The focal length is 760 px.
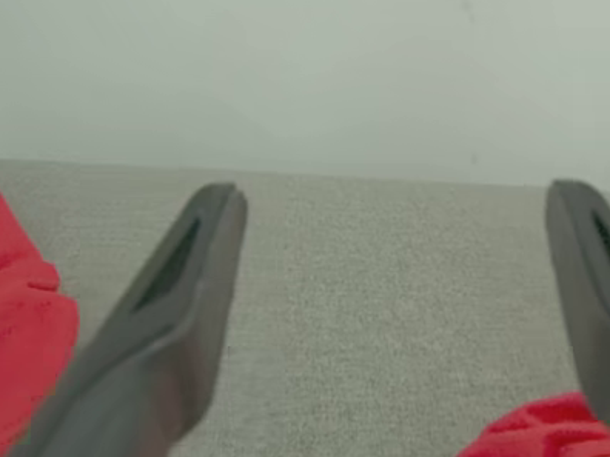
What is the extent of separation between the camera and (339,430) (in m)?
0.279

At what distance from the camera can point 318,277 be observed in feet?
1.170

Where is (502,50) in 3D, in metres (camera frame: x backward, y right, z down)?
(-0.621, 0.168, -0.150)

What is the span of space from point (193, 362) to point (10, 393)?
0.651ft

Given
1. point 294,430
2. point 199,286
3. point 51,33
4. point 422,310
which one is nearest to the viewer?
point 199,286

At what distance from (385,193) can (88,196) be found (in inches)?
6.36

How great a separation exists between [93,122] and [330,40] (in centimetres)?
21.2

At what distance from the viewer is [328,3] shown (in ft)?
1.953

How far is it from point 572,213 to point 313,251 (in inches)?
11.23

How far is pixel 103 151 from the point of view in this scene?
665 mm

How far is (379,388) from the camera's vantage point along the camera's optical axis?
0.296 metres

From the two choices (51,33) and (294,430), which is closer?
(294,430)

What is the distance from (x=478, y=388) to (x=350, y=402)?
0.163ft

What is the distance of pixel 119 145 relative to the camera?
2.173ft

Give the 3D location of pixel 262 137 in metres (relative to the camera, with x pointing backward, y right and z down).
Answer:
(-0.661, -0.037, -0.078)

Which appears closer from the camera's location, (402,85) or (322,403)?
(322,403)

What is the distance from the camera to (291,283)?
35.1 cm

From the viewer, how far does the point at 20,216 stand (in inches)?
15.45

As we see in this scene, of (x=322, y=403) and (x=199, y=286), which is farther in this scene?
(x=322, y=403)

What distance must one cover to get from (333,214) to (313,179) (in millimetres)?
42

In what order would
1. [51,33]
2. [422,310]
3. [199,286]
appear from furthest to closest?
1. [51,33]
2. [422,310]
3. [199,286]

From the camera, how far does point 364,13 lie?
59.9 cm

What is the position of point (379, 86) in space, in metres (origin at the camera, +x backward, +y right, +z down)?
(-0.637, 0.063, -0.120)
